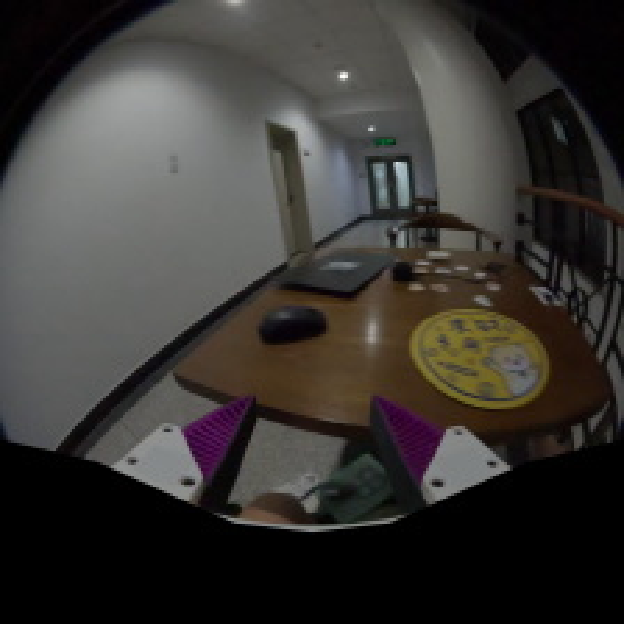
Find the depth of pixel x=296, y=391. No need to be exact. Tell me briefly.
About 0.26 metres.
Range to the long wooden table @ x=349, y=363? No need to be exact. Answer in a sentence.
It's roughly 0.29 metres from the lens.
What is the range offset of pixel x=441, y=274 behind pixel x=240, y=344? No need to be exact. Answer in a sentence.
I'd say 0.14 metres.
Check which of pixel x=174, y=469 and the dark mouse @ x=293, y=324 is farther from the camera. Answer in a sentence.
That would be the dark mouse @ x=293, y=324.
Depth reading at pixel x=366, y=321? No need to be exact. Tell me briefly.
About 0.37 metres from the camera.
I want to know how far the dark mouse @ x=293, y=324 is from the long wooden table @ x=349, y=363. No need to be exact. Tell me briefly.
Somewhere around 0.10 metres.
